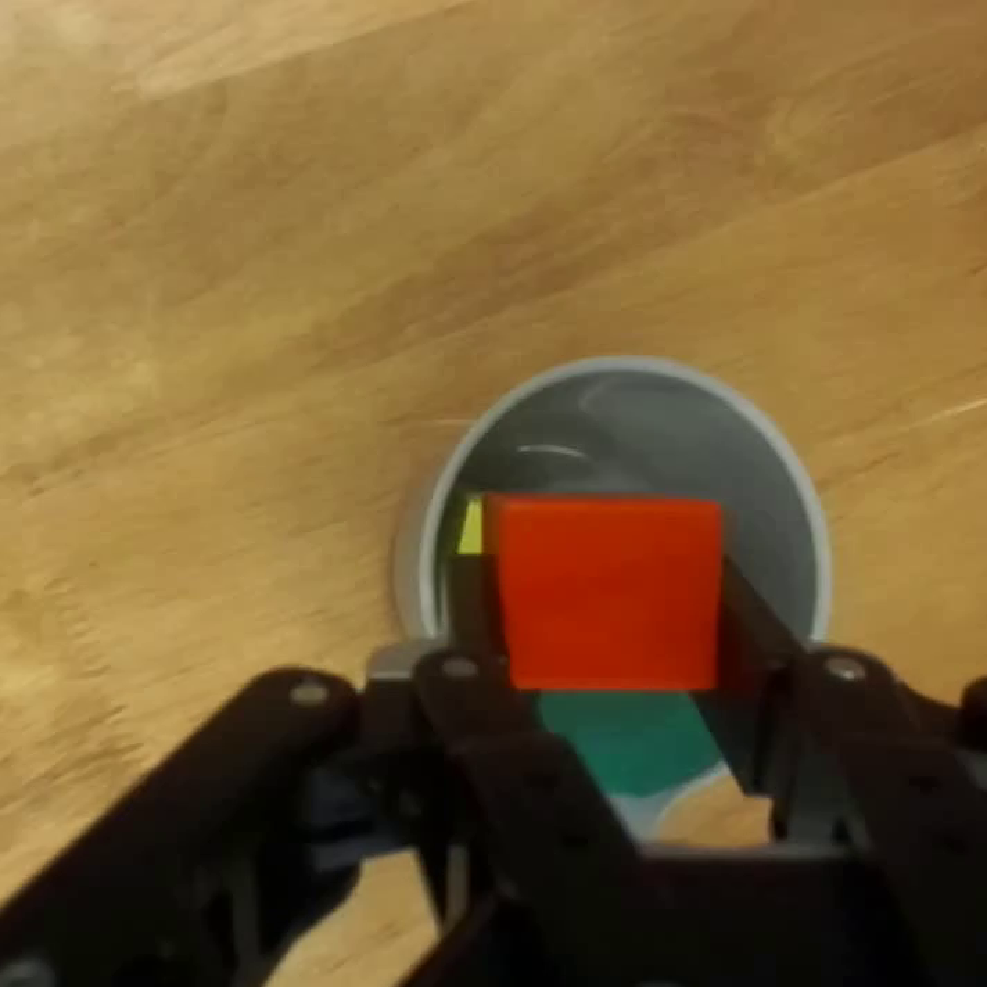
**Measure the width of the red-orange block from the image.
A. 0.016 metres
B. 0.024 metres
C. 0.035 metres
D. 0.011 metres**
C.

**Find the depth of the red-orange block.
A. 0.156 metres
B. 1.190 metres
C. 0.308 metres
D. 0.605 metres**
A.

